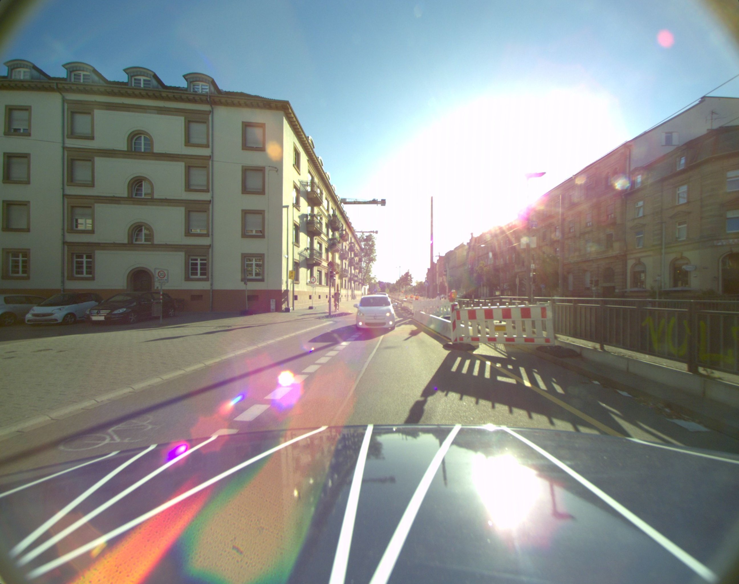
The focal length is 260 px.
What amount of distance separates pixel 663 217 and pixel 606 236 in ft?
22.8

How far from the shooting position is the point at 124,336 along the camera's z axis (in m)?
9.98

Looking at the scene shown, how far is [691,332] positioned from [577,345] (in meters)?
2.09

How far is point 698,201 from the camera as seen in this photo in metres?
23.6

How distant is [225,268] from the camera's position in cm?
1847

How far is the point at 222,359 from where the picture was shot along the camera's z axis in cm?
684

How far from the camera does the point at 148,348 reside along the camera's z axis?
312 inches

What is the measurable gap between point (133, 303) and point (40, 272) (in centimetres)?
1116

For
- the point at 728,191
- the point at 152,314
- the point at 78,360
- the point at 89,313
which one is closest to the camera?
the point at 78,360

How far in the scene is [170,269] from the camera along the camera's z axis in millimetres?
18115

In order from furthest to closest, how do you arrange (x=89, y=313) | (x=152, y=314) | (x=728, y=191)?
(x=728, y=191) → (x=152, y=314) → (x=89, y=313)

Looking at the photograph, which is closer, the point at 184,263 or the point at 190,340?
the point at 190,340

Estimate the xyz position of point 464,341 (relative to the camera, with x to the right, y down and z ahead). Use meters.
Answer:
(2.58, 1.29, 7.19)

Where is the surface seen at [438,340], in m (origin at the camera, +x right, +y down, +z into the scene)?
(2.37, 1.61, 9.12)

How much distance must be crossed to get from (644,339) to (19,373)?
11992 mm

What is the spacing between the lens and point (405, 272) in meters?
59.0

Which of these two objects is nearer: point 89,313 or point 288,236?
point 89,313

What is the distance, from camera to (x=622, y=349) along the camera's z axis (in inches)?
171

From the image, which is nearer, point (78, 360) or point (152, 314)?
point (78, 360)

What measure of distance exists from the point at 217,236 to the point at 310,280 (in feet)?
24.8

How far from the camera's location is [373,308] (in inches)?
474

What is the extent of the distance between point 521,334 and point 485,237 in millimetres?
80620

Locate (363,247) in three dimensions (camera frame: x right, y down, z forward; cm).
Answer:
(-226, -1410, 7743)
